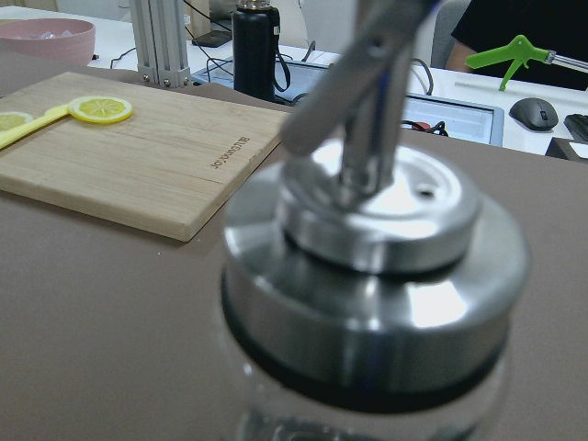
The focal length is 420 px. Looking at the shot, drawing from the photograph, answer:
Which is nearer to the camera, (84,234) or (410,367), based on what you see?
(410,367)

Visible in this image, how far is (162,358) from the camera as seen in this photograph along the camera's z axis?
0.236m

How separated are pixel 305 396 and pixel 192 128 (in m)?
0.357

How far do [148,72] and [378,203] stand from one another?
0.525 metres

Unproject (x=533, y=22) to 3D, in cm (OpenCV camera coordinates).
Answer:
(63.1, -52.1, 112.0)

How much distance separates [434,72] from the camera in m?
1.082

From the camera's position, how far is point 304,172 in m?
0.156

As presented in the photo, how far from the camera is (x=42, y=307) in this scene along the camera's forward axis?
0.856 feet

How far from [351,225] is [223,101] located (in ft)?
1.361

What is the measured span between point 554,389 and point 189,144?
0.348m

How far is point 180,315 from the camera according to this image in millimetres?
261

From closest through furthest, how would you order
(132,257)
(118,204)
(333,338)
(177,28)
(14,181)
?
(333,338) → (132,257) → (118,204) → (14,181) → (177,28)

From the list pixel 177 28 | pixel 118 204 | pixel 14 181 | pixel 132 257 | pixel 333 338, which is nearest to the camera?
pixel 333 338

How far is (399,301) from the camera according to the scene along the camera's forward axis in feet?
0.451

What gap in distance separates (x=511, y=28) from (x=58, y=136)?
1.177 meters

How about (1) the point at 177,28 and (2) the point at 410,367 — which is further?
(1) the point at 177,28

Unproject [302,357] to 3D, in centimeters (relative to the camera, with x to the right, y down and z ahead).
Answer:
(0.2, 4.6, 14.0)

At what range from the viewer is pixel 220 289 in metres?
0.277

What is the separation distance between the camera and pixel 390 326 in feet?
0.436

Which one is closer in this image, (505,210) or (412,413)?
(412,413)

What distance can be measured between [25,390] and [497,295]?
22.9 cm

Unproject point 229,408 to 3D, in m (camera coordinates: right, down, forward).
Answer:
(-0.033, 0.095, 0.214)

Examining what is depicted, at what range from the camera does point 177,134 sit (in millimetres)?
433
